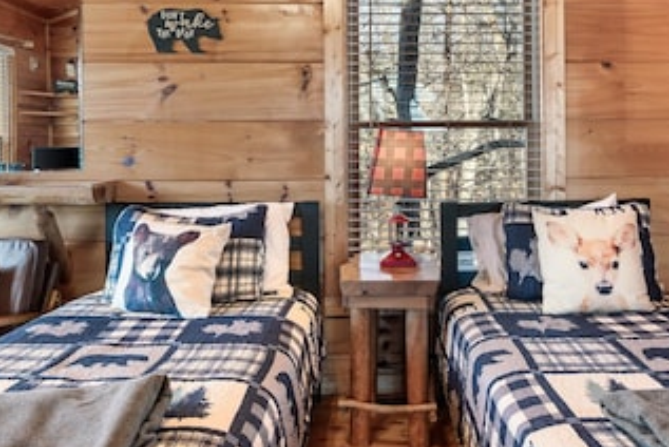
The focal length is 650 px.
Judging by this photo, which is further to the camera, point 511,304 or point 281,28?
point 281,28

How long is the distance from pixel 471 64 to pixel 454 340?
1.34 m

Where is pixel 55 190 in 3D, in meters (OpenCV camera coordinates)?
(-1.18, -0.15, 2.94)

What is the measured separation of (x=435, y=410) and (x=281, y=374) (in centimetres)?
87

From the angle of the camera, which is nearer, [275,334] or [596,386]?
[596,386]

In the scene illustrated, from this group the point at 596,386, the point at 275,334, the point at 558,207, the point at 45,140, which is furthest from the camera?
the point at 45,140

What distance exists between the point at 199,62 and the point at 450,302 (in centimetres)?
161

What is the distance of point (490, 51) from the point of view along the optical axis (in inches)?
117

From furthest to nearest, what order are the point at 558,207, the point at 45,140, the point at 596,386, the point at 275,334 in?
the point at 45,140, the point at 558,207, the point at 275,334, the point at 596,386

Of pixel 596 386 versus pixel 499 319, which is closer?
pixel 596 386

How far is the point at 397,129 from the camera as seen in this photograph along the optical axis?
2.83 meters

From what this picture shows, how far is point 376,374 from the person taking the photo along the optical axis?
3.08 m

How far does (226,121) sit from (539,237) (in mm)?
1544

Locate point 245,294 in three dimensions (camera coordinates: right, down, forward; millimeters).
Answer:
(-340, 274, 2688)

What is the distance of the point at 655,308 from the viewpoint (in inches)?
95.9

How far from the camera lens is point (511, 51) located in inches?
117

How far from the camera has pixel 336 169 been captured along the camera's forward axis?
3.06m

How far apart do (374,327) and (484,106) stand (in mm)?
1159

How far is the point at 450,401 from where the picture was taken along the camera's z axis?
2534 mm

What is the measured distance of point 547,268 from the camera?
241cm

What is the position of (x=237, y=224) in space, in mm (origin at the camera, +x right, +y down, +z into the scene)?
(-390, -4, 2768)

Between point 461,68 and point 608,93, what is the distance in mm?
721

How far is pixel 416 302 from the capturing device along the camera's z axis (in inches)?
101
